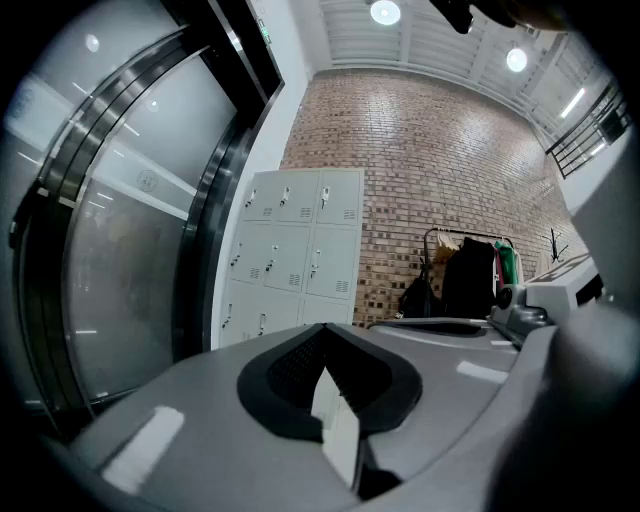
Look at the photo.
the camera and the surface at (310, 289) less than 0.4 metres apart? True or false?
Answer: false
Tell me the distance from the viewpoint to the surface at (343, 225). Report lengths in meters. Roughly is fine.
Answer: 0.91 metres
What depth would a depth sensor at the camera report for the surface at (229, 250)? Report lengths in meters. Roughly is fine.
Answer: 1.02 metres
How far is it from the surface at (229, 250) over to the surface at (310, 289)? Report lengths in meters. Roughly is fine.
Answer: 0.67 metres
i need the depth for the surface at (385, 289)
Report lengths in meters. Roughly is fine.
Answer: 1.18 metres
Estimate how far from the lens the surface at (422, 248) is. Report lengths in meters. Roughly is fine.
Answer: 1.19 metres
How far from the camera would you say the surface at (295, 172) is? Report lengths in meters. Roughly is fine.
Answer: 1.05 metres
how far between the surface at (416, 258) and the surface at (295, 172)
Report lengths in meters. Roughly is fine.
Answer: 1.22 metres
